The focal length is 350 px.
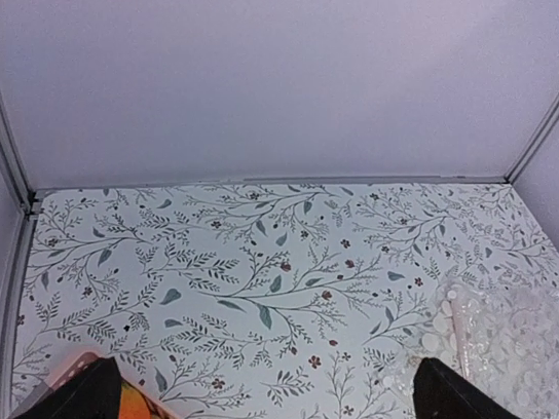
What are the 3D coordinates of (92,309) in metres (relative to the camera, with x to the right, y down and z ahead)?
(-0.245, 0.134, 0.406)

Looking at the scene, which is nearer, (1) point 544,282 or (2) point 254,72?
(2) point 254,72

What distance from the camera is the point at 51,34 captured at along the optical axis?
0.349 m

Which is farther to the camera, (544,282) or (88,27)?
(544,282)

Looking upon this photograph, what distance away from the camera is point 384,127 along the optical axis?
63.2 centimetres

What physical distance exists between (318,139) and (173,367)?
17.22 inches

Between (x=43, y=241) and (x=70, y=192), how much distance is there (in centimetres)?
10.7

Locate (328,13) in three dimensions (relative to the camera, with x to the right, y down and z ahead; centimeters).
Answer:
(7.1, -27.5, 43.9)

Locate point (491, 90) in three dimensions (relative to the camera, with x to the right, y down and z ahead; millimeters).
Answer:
(451, -248, 621)

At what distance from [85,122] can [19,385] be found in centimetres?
38.4

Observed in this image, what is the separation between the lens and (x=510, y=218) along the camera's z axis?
0.734 meters

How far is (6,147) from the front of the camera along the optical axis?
42.5 centimetres

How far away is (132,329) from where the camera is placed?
0.404 m

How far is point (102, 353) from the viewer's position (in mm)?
371

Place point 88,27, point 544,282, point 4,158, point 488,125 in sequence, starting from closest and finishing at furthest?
point 88,27 → point 4,158 → point 544,282 → point 488,125

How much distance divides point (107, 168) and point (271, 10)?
36.4 centimetres

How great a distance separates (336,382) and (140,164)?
45.1 centimetres

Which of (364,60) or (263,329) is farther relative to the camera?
(364,60)

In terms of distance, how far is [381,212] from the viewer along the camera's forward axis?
2.119ft

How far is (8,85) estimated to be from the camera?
1.226ft

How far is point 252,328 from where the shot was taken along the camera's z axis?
443 millimetres

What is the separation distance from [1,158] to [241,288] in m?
0.435

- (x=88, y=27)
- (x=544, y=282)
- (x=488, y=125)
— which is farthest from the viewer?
(x=488, y=125)
